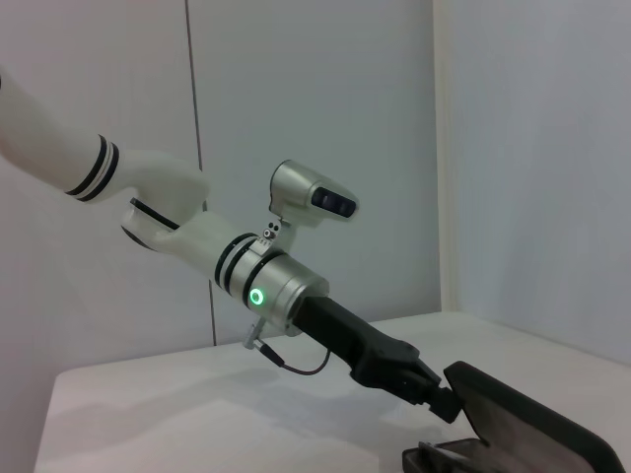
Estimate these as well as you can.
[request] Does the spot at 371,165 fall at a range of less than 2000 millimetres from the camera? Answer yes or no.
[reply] Yes.
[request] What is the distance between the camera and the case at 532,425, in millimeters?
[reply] 371 millimetres.
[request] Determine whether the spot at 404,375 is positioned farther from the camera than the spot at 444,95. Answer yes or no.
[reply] No.
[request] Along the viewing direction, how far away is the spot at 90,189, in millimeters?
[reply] 484 millimetres.
